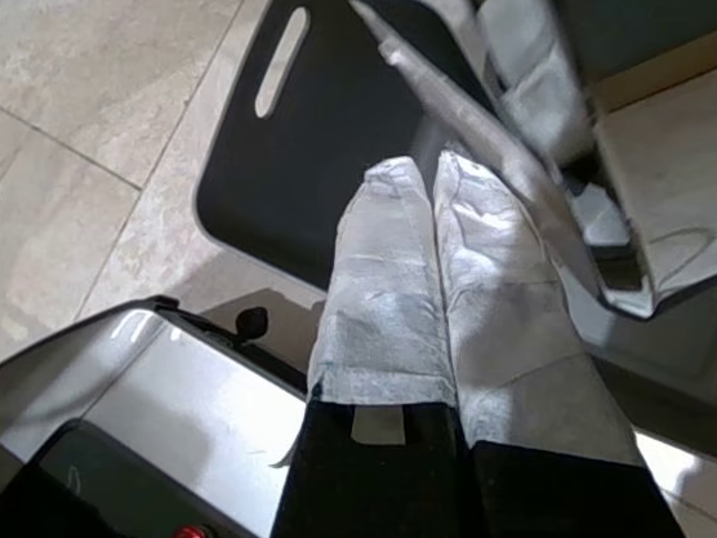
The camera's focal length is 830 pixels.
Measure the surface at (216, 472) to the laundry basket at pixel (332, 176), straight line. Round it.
Approx. 24 cm.
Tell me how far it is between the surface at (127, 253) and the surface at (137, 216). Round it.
Approx. 4 cm.
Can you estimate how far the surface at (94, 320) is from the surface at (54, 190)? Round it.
Approx. 38 cm.
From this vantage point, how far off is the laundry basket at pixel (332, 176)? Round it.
Approx. 65 cm.
